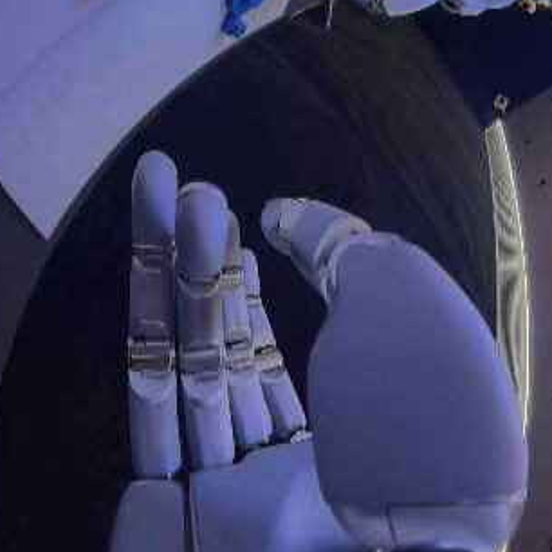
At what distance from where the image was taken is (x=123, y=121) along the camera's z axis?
0.173 metres

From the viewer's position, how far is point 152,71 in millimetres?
167

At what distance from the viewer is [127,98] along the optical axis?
160 mm

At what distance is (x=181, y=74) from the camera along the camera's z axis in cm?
20.9
